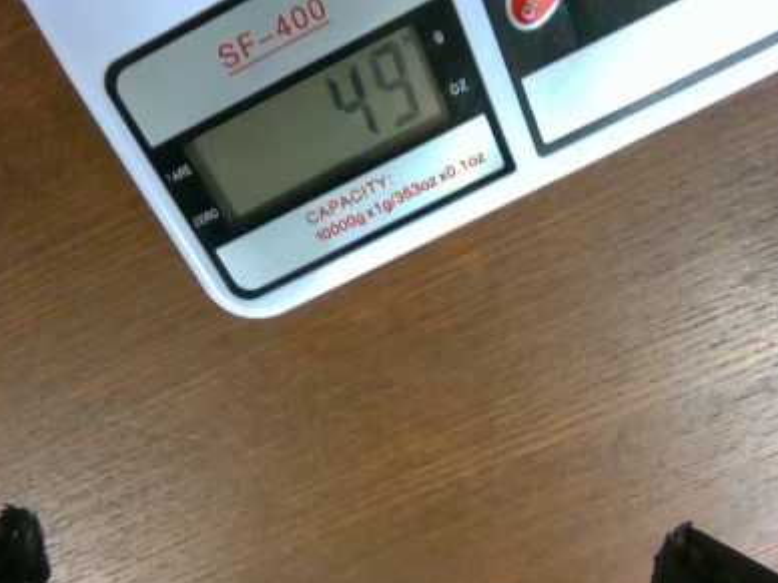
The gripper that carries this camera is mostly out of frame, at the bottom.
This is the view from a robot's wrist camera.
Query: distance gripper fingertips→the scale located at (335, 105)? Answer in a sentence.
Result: The scale located at (335, 105) lies roughly 0.088 m from the fingertips.
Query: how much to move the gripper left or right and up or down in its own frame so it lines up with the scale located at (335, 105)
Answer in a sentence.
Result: The in-plane displacement from the gripper axis to the scale located at (335, 105) amounts to 0.005 m to the left and 0.055 m up.
